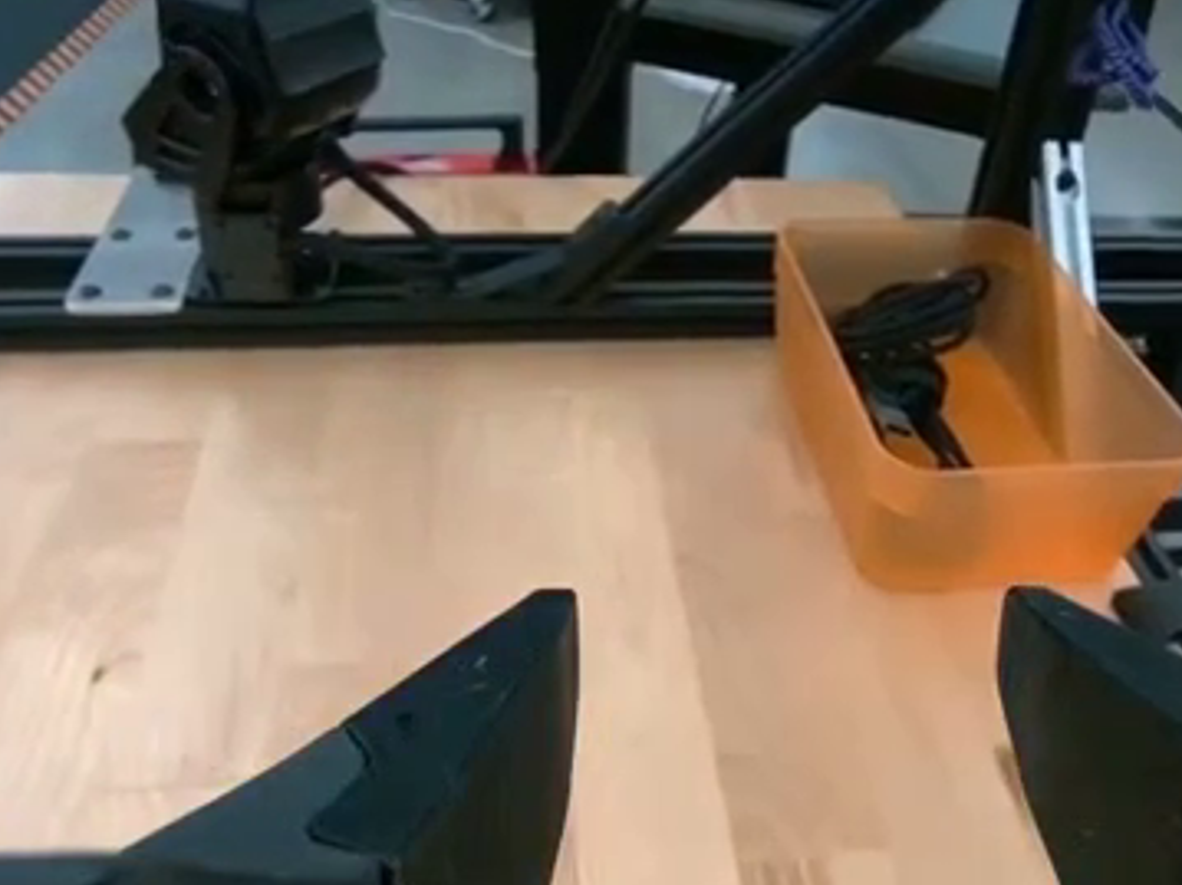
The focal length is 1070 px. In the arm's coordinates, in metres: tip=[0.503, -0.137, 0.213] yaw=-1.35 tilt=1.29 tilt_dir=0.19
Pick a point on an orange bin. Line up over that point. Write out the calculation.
Orange bin: at (982, 396)
Going straight down, the gripper lands: below the image
Offset right in the image: about 0.147 m
Offset up in the image: about 0.353 m
Image right, in the arm's axes = (cos(yaw), sin(yaw)) = (cos(-1.35), sin(-1.35)) = (0.219, -0.976)
Image up, in the arm's axes = (-sin(yaw), cos(yaw)) = (0.976, 0.219)
Move = offset right * image right + offset up * image up = 0.147 * (0.219, -0.976) + 0.353 * (0.976, 0.219) = (0.377, -0.066) m
Goal = tip + move = (0.503, -0.137) + (0.377, -0.066) = (0.880, -0.203) m
Distance to move = sqrt(0.377^2 + (-0.066)^2) = 0.383 m
Already lined up (within 0.02 m)? 0.383 >= 0.02, so no
